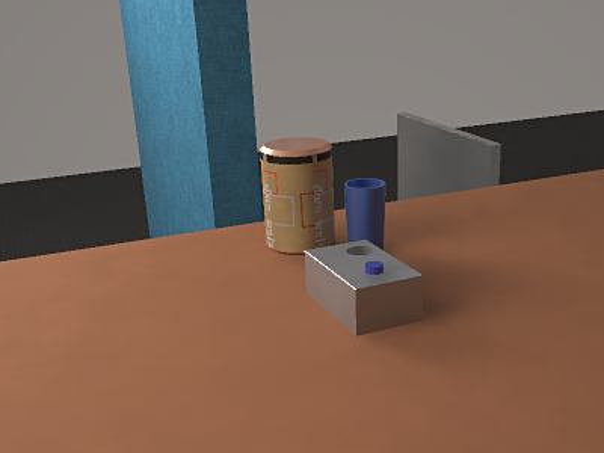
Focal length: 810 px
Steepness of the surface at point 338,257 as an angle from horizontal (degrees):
1
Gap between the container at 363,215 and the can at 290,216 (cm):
1.4
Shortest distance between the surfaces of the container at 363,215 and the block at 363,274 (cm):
7.2
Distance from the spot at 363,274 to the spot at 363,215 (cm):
16.2
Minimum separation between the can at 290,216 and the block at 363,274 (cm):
9.2
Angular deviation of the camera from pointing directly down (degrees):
72
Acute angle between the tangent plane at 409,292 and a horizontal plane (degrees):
90
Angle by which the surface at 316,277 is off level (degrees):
90
